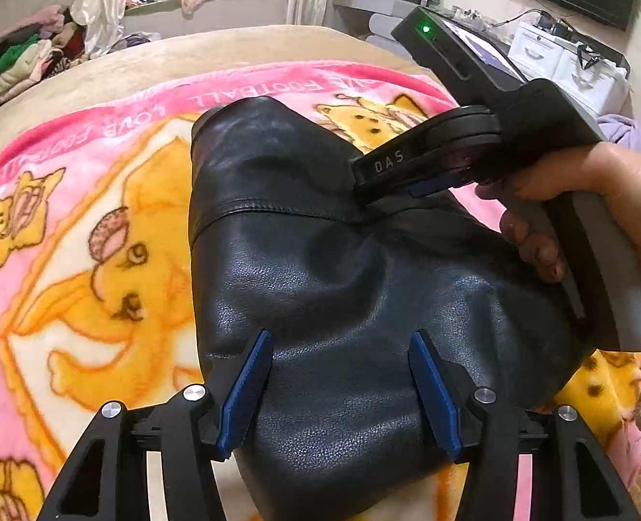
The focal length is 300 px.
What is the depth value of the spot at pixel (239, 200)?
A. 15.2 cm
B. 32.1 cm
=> A
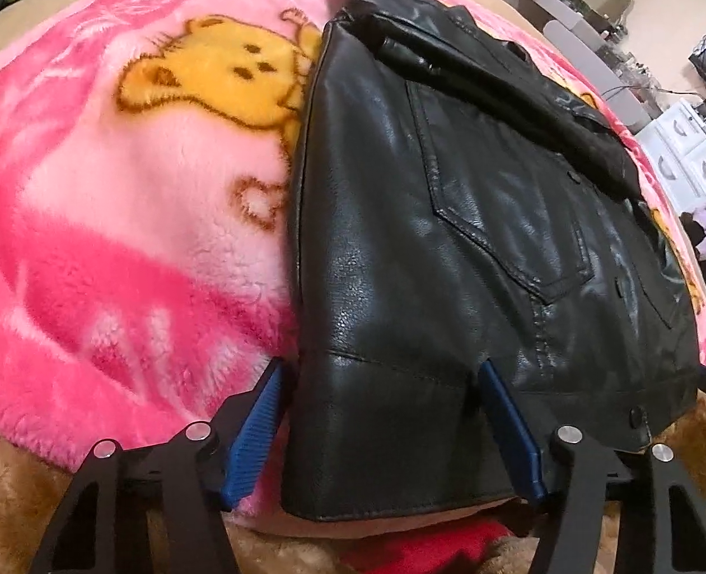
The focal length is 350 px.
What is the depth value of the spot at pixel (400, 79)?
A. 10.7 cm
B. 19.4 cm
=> B
